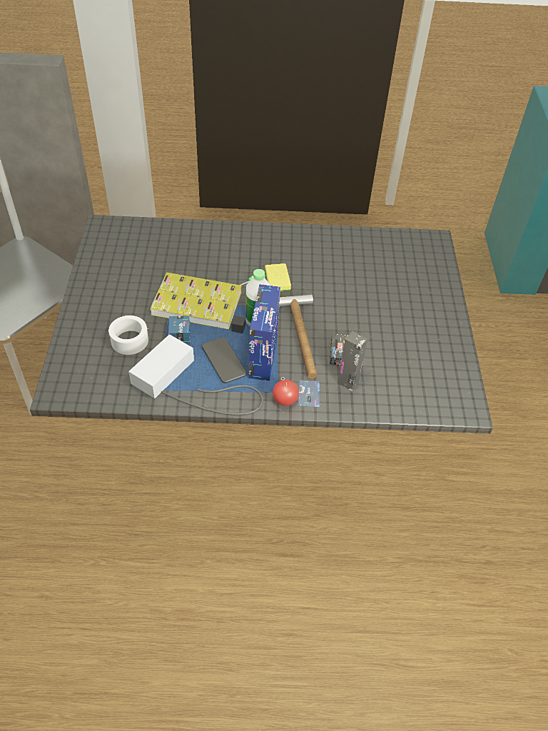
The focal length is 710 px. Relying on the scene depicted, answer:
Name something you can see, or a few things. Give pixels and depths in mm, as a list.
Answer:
- box [352,360]: 1803 mm
- book [197,300]: 2045 mm

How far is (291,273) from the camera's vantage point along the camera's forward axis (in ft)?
7.120

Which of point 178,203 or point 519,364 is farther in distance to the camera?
point 178,203

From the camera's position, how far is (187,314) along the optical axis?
2007 mm

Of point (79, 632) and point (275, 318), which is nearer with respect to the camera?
point (275, 318)

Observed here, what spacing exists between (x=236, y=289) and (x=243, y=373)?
0.305 metres

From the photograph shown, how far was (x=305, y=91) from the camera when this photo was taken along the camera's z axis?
326.5cm

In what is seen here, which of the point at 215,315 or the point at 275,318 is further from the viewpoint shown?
the point at 215,315

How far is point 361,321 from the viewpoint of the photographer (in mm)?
2051

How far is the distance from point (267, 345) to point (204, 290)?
37.7 cm

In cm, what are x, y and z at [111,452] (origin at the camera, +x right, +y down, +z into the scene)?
(-63.5, 33.9, 278.1)

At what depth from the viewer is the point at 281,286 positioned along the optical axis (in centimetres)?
210.0

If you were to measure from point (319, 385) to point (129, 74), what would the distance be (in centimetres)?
169.0

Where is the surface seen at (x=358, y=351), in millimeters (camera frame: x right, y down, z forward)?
(210, -35, 1765)

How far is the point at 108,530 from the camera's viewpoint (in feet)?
8.420

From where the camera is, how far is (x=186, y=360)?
6.219ft

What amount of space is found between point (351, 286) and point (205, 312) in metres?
0.456

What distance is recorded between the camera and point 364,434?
288.1 cm
